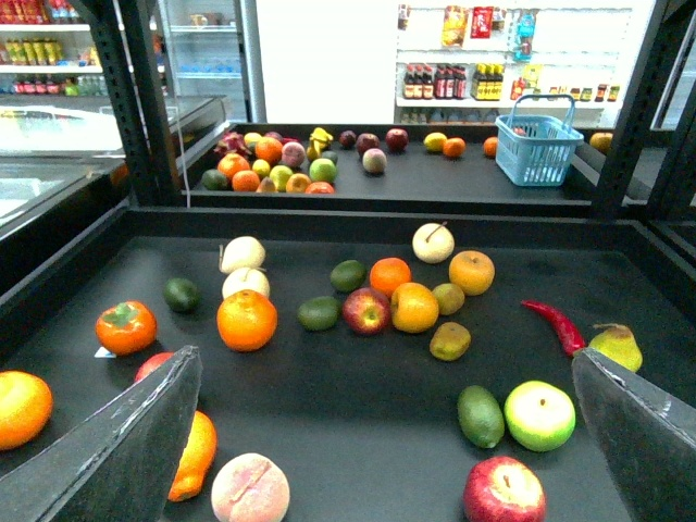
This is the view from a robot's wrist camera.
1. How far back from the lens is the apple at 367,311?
Close to 0.724 meters.
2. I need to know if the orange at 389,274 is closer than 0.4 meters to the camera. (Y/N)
N.
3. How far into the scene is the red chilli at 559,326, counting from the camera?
Roughly 0.734 meters.
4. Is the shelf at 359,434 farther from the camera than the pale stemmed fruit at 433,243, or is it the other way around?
Looks like the pale stemmed fruit.
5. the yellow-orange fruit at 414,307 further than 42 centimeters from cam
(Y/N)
Y.
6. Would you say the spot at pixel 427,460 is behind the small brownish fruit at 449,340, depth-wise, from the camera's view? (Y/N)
N.
